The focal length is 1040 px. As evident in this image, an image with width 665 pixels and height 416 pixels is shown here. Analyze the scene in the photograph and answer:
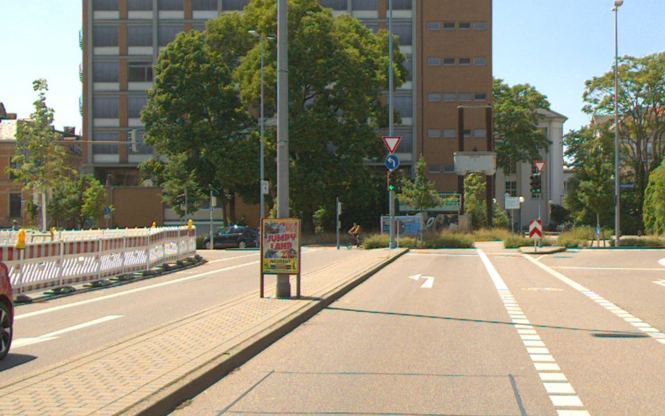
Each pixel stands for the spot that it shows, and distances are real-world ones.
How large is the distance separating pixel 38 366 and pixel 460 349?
4630mm

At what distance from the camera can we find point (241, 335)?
12448mm

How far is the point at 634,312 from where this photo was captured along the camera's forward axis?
17.0 meters

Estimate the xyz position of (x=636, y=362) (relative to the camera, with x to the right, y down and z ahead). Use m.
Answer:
(3.32, 1.61, 11.13)

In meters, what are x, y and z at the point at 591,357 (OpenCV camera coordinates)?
(2.90, 1.61, 11.49)

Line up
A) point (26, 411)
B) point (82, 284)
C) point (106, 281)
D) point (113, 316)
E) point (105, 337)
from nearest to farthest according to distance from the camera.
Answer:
point (26, 411)
point (105, 337)
point (113, 316)
point (82, 284)
point (106, 281)

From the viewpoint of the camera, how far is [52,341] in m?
13.2

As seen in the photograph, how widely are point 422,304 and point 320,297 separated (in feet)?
6.10

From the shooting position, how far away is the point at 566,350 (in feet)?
40.0

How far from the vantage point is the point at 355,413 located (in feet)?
26.9

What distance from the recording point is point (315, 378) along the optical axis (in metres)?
10.0

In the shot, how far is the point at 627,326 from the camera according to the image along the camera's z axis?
14.9 meters

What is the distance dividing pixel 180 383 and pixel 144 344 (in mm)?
2627

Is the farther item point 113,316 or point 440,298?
point 440,298

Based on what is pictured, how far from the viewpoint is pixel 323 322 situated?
49.8 feet

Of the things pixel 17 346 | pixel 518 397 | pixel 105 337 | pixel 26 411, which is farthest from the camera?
pixel 105 337

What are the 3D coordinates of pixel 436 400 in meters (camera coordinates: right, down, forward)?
(0.89, 1.56, 8.83)

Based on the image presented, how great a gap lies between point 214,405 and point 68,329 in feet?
22.3

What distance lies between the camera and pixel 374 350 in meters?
12.1

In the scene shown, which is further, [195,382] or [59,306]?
[59,306]

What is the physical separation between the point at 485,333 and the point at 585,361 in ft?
8.84

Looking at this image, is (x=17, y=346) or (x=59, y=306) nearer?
(x=17, y=346)

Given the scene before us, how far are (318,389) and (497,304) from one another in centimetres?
970
